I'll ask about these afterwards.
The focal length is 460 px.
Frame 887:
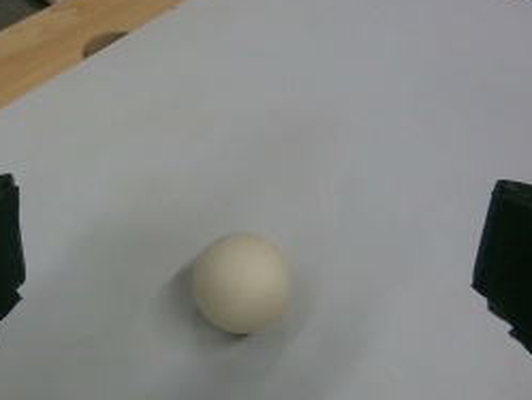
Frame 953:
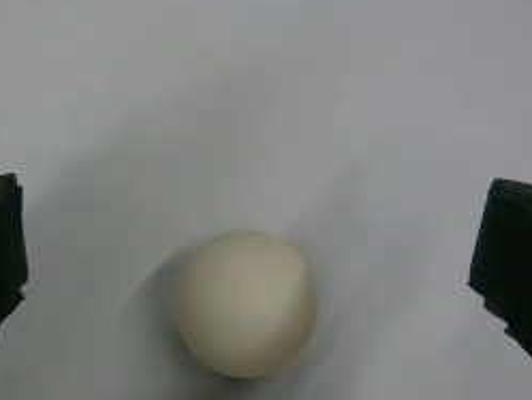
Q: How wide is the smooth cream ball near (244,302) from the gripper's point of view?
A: 3.7 cm
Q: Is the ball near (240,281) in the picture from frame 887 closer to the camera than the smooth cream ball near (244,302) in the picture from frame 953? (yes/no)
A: no
